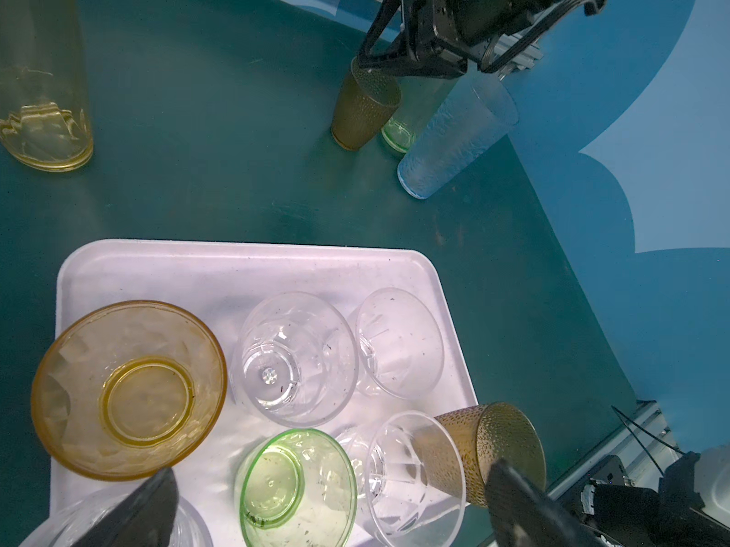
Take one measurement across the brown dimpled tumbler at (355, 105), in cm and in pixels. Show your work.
Real size ≈ 6.4 cm
Opposite edges: (338, 96), (386, 121)
Apparent size = √((386 − 338)² + (121 − 96)²) = 54 px
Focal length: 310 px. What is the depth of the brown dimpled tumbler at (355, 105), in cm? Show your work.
Depth = focal length × real size ÷ apparent size = 310 × 6.4 ÷ 54 = 36.7 cm
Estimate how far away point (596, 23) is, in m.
0.574
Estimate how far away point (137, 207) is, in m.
0.264
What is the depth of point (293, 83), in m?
0.405
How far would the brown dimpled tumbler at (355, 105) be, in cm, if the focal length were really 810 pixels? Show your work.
Depth = focal length × real size ÷ apparent size = 810 × 6.4 ÷ 54 = 96.0 cm
